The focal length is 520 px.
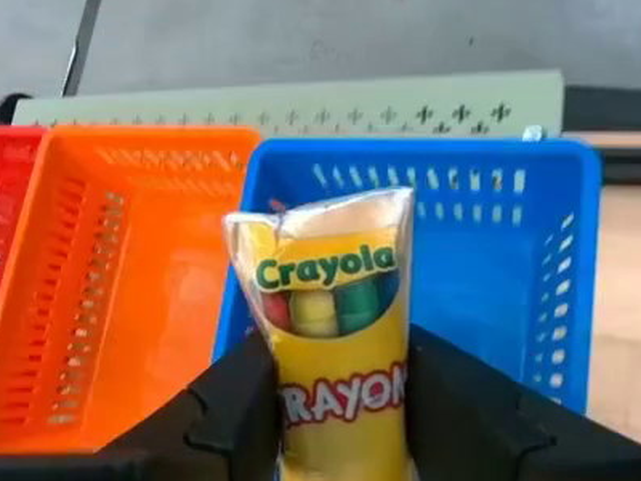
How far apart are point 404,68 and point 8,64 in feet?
5.008

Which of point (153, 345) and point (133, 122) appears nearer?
point (153, 345)

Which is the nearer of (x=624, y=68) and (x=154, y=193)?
(x=154, y=193)

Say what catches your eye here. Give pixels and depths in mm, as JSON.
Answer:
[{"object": "blue basket", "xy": [489, 246], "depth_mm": 205}, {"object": "orange basket", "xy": [106, 260], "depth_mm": 258}, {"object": "yellow Crayola crayon packet", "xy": [335, 348], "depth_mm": 86}]

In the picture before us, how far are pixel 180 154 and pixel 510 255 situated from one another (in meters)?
0.141

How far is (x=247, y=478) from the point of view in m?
0.068

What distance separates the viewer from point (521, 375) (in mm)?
193

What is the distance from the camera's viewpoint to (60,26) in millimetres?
1885

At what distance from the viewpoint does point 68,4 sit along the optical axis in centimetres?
189.8

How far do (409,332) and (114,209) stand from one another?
20.7cm

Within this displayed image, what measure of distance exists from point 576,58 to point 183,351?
1282mm

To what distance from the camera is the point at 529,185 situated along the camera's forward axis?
0.175 metres

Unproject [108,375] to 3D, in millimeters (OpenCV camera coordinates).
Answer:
(-106, 68, 252)

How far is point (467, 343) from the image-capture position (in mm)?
203

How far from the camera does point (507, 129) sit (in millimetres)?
224

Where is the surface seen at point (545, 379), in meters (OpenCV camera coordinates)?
(0.072, 0.044, 0.168)

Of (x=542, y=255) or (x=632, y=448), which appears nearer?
(x=632, y=448)

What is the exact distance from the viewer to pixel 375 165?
0.601 feet
